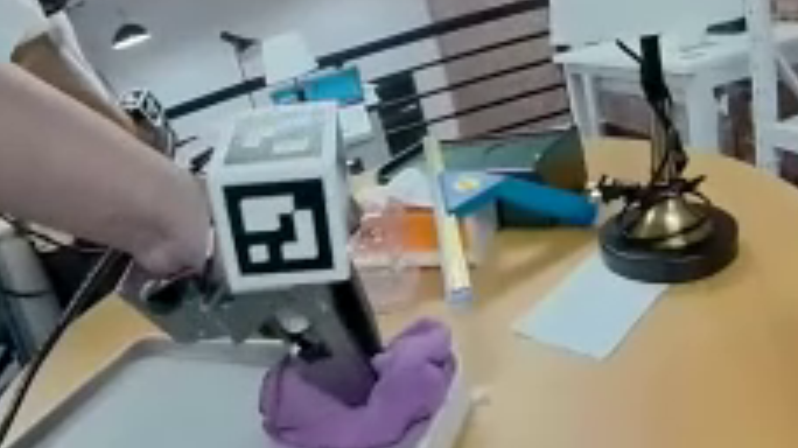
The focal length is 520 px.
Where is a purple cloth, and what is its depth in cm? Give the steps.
Pixel: (414, 369)
Edges: (264, 426), (452, 370)
Size in the image = sqrt((452 - 264)^2 + (426 - 370)^2) = 196 px
Physical size ≈ 13.1 cm
Depth = focal length * physical size / size in the image = 520 * 13.1 / 196 = 34.8 cm
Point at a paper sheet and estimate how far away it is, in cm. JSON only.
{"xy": [586, 316], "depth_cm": 40.1}
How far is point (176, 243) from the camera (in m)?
0.281
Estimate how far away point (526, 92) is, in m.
3.352
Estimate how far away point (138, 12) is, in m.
4.409
